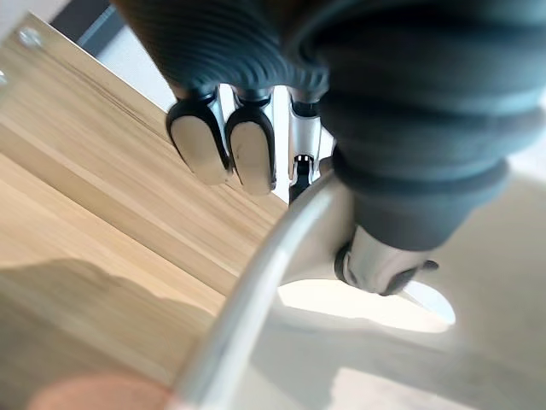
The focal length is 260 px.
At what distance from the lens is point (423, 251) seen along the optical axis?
0.071 metres

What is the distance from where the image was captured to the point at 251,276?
67mm

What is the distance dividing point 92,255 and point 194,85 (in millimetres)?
89

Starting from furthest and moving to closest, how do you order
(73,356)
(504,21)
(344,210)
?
(73,356) → (344,210) → (504,21)

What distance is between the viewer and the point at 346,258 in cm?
9.1

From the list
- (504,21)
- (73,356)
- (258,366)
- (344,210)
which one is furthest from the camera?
(258,366)

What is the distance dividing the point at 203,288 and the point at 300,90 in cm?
10.1

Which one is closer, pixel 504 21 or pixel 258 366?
pixel 504 21

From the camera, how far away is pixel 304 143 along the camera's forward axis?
0.107 metres

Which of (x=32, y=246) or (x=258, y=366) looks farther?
(x=258, y=366)

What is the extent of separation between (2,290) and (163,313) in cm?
6.0

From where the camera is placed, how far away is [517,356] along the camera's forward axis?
0.607 feet

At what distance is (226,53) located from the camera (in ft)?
0.207

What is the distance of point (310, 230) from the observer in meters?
0.074

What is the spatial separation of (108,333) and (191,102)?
9.9 centimetres

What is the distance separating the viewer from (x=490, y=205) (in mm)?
139

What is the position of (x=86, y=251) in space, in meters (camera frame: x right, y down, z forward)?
(-0.084, 0.018, 0.113)

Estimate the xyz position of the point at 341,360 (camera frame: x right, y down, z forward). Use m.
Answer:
(0.038, 0.091, 0.156)

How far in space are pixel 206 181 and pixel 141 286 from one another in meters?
0.058

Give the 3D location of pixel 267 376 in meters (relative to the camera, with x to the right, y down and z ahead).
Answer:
(-0.006, 0.084, 0.131)

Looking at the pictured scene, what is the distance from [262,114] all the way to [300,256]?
1.93 inches

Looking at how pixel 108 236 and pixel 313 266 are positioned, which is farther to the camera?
pixel 108 236

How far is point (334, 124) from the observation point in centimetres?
6.0
